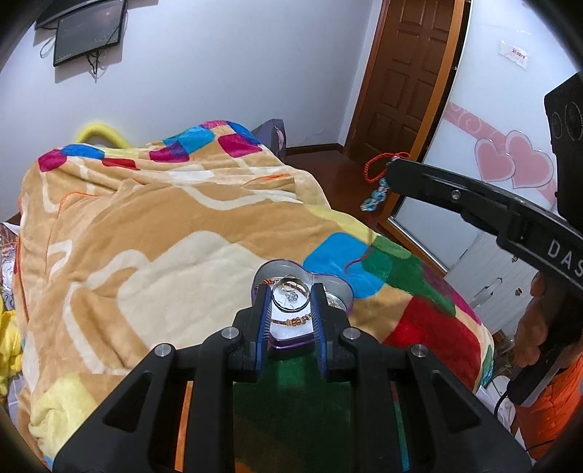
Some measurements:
- Can you tell how far the spot at pixel column 353, row 218 is from the camera in centimeters?
- about 38.2cm
- What's the depth to the brown door @ column 405, row 73 in centimeters?
- about 126.2cm
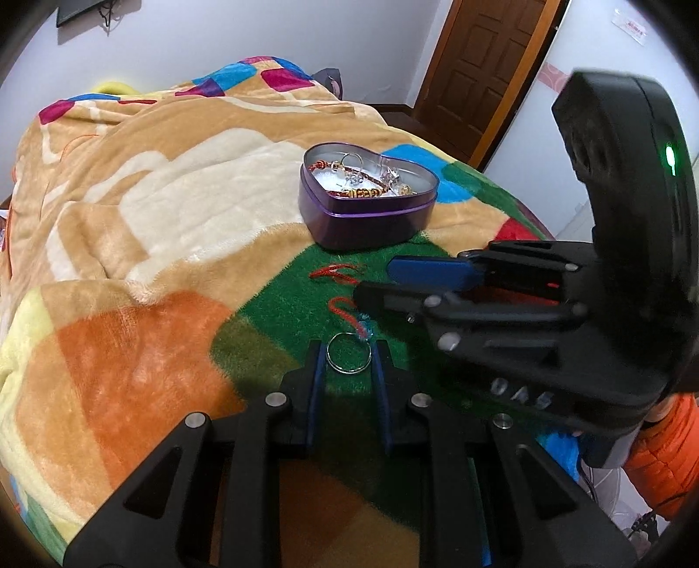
- Can you tell how far the spot at pixel column 164, row 312 is from the camera in centimeters?
- about 11.7cm
- What's the depth to the spot at pixel column 551, row 247 in centimeters?
- about 12.3cm
